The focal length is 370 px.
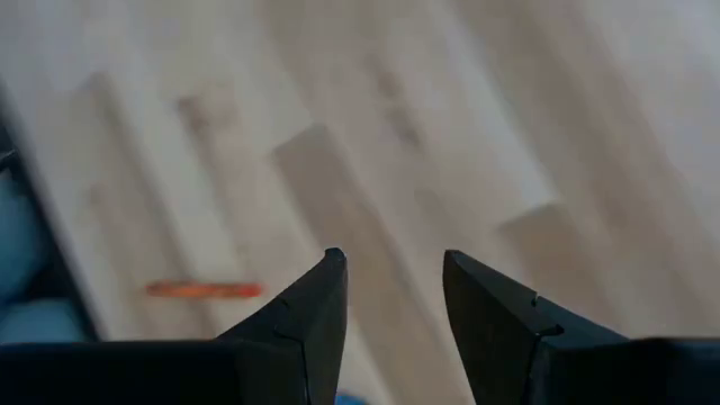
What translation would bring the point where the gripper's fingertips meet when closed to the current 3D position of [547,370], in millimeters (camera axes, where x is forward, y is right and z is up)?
(-53, 18, -8)

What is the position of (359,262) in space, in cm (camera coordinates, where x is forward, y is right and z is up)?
(21.5, -0.5, -3.6)

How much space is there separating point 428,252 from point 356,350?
0.244 feet

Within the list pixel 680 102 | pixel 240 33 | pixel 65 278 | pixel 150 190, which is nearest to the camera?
pixel 680 102

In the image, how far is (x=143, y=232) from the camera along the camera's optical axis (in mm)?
254

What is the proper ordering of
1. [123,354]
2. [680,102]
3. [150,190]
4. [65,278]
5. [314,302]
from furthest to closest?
[65,278]
[150,190]
[680,102]
[314,302]
[123,354]

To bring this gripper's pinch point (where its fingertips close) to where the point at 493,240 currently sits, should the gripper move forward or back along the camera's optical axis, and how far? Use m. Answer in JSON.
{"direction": "forward", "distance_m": 0.086}

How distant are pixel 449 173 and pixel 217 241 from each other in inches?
6.08

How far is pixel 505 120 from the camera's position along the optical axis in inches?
7.53

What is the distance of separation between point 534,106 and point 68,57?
0.322 metres

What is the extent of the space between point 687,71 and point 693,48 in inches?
0.41

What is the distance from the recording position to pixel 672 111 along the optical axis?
0.565 feet

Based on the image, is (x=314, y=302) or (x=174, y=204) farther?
(x=174, y=204)

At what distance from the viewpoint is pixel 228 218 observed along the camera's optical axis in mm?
236

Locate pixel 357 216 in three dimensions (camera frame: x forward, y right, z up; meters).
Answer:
(0.214, -0.006, -0.008)

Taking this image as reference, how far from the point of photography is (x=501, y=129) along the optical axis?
19.2cm

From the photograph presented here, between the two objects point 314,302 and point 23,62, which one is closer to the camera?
point 314,302

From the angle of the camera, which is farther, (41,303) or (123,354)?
(41,303)

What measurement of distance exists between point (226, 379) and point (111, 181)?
284 mm

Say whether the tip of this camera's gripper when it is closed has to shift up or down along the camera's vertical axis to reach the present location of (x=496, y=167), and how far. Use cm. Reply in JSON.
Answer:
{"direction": "up", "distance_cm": 3.7}

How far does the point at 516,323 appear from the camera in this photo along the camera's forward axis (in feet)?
0.212

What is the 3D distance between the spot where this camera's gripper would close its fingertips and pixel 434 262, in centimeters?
10.0

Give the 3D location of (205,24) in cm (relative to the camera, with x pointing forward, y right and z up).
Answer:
(23.5, -10.5, 11.6)

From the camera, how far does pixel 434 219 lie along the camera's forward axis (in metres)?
0.203

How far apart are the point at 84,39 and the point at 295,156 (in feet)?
0.616

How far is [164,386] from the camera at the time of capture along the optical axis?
3.5 cm

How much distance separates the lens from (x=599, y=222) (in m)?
0.182
